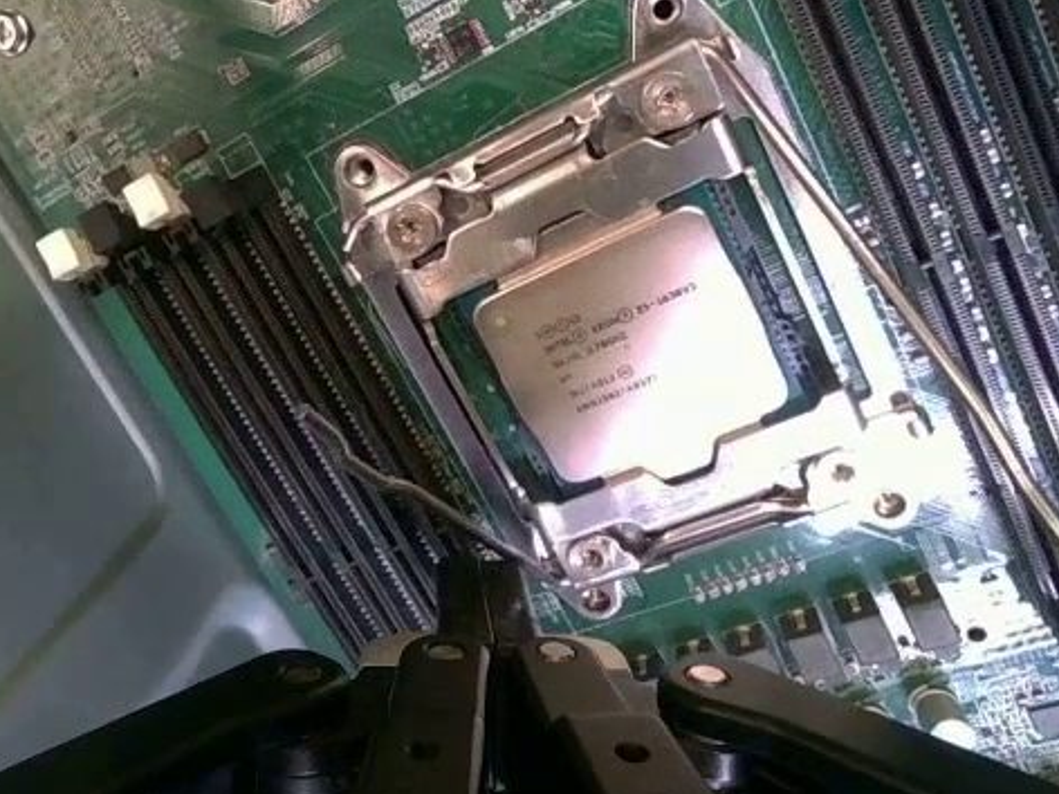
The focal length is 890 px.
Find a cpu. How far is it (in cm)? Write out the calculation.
Location: (633, 344)
Endpoints: (522, 418), (749, 301)
Apparent size = sqrt((749 - 522)^2 + (418 - 301)^2) = 255 px
Actual size ≈ 4.3 cm
Distance = focal length * actual size / apparent size = 890 * 4.3 / 255 = 15.0 cm
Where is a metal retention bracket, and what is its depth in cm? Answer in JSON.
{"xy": [418, 243], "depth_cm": 15.0}
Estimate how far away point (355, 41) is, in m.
0.149
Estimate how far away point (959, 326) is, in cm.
14.1
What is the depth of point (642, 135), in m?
0.140
